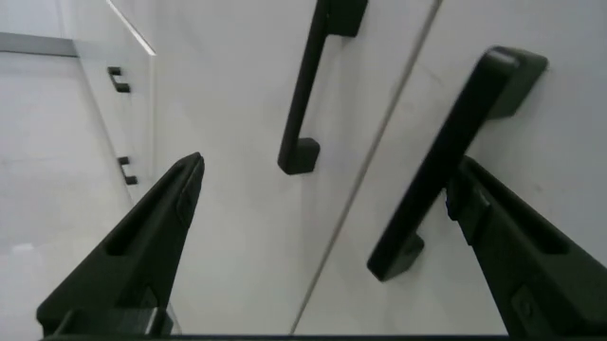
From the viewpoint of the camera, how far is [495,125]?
0.109 meters

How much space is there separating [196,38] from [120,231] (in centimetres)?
25.2

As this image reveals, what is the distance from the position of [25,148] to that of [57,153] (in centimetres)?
9.7

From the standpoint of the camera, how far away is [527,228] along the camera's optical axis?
0.082 meters

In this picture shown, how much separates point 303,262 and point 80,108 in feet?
4.505

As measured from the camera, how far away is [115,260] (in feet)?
0.238

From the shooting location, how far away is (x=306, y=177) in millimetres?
186

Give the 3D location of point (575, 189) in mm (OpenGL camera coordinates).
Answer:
(85, -6, -94)

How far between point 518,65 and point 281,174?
0.144m

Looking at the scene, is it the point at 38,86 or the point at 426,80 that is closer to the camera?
the point at 426,80

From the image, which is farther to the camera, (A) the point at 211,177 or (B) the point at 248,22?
(A) the point at 211,177

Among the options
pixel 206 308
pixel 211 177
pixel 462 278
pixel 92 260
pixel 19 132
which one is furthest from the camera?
pixel 19 132

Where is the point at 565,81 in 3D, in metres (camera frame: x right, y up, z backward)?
(0.080, 0.027, -0.092)

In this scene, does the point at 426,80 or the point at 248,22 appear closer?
the point at 426,80

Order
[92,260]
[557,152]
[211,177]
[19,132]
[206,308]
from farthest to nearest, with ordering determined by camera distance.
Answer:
[19,132], [206,308], [211,177], [557,152], [92,260]

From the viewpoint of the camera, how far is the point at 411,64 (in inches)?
5.12

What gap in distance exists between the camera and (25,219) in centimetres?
77.4

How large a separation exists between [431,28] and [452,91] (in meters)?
0.027

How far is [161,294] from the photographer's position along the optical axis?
0.084 metres

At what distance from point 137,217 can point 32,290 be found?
0.792 meters

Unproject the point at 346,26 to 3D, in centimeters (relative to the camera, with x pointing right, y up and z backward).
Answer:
(2.1, 6.5, -14.0)

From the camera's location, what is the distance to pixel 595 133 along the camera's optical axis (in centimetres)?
8.9

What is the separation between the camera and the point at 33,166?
3.032 ft
